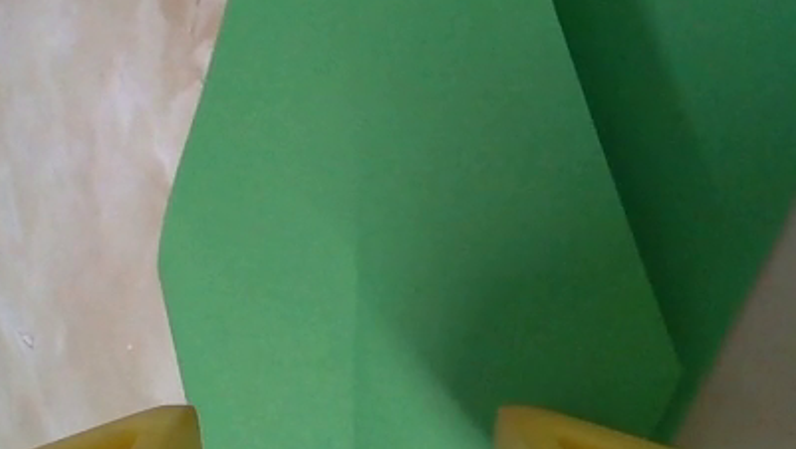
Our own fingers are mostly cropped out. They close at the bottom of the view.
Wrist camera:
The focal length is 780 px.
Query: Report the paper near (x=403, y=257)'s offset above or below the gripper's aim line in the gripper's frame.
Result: Up: 8 mm
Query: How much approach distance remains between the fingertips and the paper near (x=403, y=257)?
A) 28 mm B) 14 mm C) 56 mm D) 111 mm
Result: A) 28 mm
